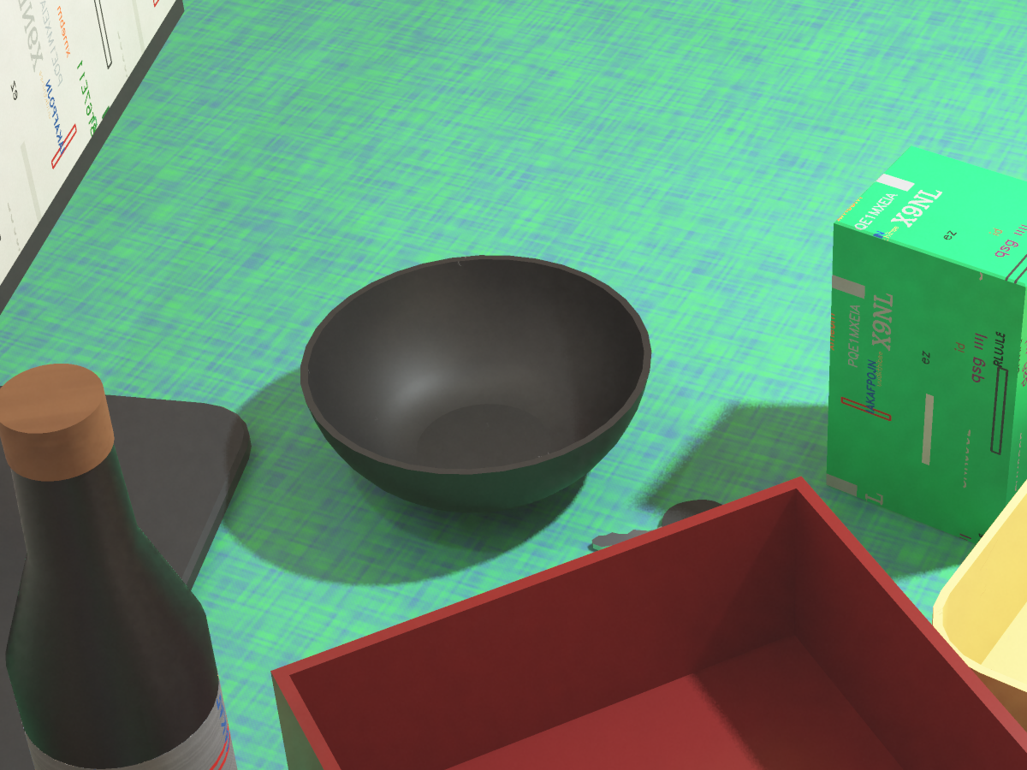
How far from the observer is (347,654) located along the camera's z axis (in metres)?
0.775

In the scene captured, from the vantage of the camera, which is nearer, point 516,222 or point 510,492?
point 510,492

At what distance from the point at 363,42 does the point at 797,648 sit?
0.492 m

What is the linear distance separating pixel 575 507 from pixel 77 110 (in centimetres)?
26.3

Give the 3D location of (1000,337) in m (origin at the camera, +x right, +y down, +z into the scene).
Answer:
(0.173, -0.017, 0.838)

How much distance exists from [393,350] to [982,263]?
26.6 cm

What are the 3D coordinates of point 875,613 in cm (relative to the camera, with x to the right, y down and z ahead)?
(12.3, 7.7, 79.5)

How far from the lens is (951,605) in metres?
0.798

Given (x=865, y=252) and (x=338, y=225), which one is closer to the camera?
(x=865, y=252)

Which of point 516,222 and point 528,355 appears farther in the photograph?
point 516,222

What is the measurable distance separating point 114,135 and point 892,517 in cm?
46.4

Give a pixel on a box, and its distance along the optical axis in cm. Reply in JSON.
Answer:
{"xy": [931, 344], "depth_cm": 86.0}

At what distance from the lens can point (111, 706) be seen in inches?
26.49

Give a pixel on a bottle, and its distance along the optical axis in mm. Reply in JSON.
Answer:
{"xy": [99, 600], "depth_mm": 662}

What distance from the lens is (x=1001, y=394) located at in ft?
2.799

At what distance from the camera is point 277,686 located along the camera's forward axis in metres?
0.767

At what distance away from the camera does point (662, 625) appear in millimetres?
835

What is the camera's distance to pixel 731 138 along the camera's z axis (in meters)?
1.135

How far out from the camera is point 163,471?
95.3cm
